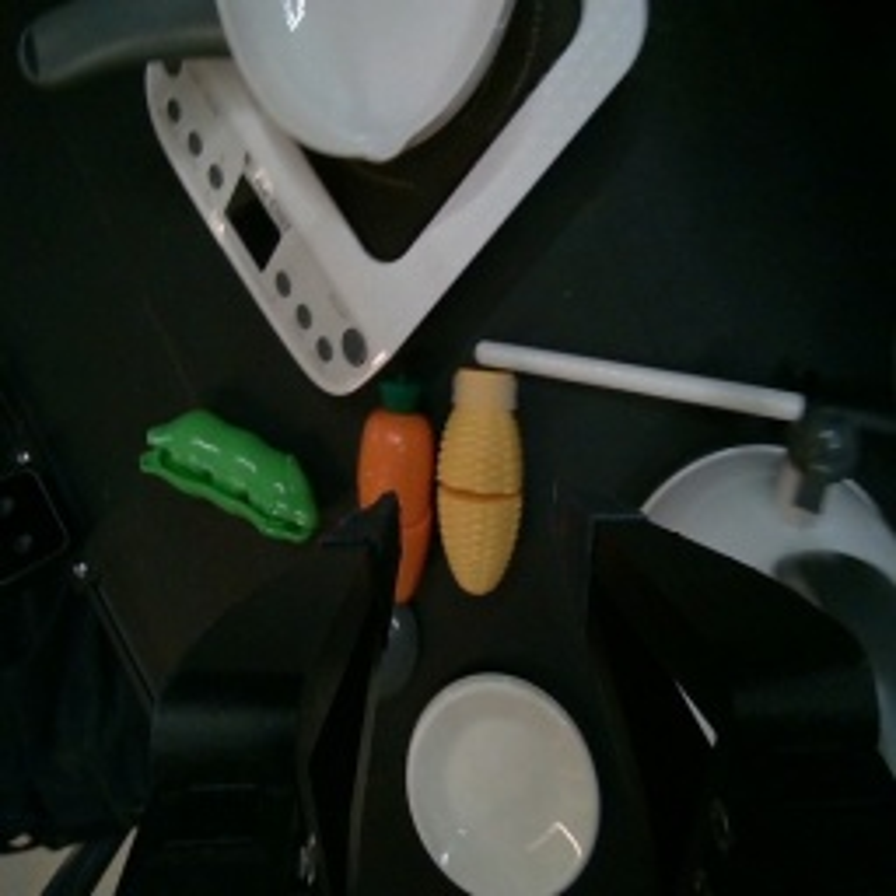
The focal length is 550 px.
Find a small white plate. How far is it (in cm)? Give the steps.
Location: (498, 775)
Endpoints: (407, 784), (596, 784)
Size in pixels = 596 - 407 = 189 px
Actual size ≈ 10.5 cm
Depth = focal length * actual size / size in pixels = 550 * 10.5 / 189 = 30.6 cm
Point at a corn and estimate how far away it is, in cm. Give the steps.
Location: (481, 484)
Endpoints: (439, 481), (523, 481)
Size in pixels = 523 - 439 = 84 px
Actual size ≈ 3.9 cm
Depth = focal length * actual size / size in pixels = 550 * 3.9 / 84 = 25.5 cm
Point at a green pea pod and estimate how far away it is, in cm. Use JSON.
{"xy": [229, 474], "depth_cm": 29.1}
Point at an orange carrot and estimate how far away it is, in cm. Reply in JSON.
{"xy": [397, 456], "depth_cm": 25.9}
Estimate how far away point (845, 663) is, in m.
0.07
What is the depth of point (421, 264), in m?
0.23
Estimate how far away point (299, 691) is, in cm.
7.2
